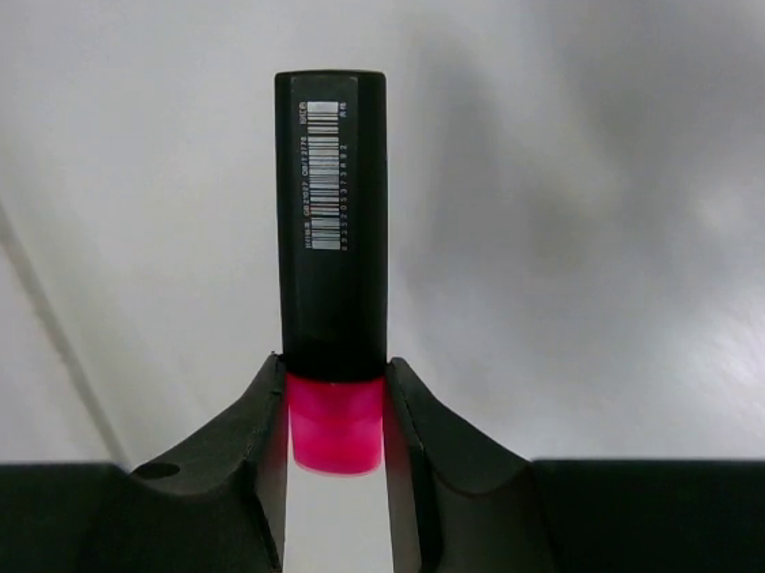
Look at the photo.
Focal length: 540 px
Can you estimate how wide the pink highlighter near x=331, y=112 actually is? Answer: Approximately 25 mm.
